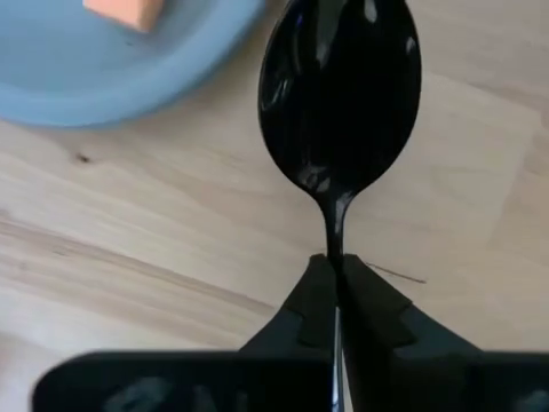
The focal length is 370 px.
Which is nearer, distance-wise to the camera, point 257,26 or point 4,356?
point 257,26

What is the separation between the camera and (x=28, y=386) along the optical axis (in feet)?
0.499

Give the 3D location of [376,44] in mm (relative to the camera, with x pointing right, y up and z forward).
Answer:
(24, 38, 86)

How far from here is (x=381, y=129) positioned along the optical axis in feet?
0.297

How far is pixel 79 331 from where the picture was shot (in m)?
0.145

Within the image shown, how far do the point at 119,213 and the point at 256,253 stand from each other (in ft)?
0.164

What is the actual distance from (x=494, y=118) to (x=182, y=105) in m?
0.101

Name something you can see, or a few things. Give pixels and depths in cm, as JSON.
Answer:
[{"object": "dark spoon", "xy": [339, 80], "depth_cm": 8.8}, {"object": "bowl", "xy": [108, 74], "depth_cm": 10.6}]

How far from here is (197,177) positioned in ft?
0.419

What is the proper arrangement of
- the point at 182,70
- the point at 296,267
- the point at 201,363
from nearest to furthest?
the point at 201,363, the point at 182,70, the point at 296,267

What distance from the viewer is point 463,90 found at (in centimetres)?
11.3

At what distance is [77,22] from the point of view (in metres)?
0.115

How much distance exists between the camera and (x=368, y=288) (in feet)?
0.259

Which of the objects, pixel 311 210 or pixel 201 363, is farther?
pixel 311 210

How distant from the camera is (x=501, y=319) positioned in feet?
0.416

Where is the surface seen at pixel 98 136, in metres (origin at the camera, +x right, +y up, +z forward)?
(-0.059, 0.023, 0.128)

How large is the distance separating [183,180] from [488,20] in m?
0.109
